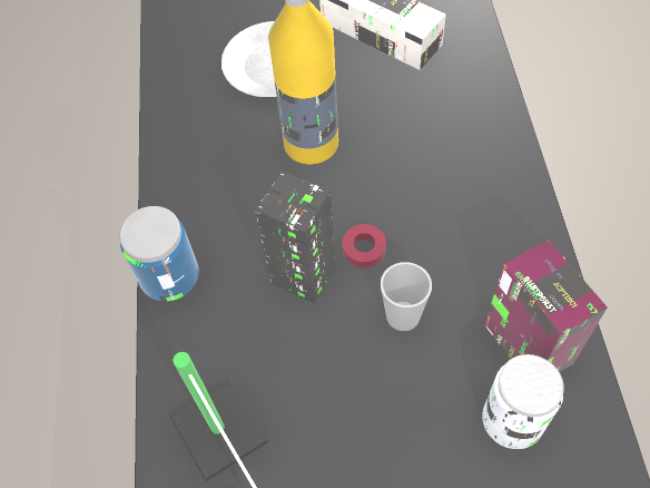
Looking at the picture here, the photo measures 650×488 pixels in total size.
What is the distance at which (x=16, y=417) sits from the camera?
66.76 inches

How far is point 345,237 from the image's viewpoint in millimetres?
1123

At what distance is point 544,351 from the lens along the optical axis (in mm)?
930

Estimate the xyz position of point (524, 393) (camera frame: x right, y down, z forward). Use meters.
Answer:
(0.222, 0.167, 0.876)

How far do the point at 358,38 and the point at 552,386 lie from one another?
71.8 cm

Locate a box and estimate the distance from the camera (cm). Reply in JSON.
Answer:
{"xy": [543, 308], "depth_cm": 88.7}

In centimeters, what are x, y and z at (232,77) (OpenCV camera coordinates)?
(-15.7, -28.1, 129.6)

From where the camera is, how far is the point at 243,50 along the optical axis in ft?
4.383

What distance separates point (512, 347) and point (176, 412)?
444 mm

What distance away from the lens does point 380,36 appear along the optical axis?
1.302m

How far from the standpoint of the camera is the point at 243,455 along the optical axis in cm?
97.5

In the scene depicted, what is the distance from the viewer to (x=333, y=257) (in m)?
1.089

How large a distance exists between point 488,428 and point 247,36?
2.543 ft

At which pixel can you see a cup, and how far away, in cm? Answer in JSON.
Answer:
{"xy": [405, 291], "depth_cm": 106.3}

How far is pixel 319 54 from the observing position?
1021 millimetres

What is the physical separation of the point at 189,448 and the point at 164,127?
0.545 meters
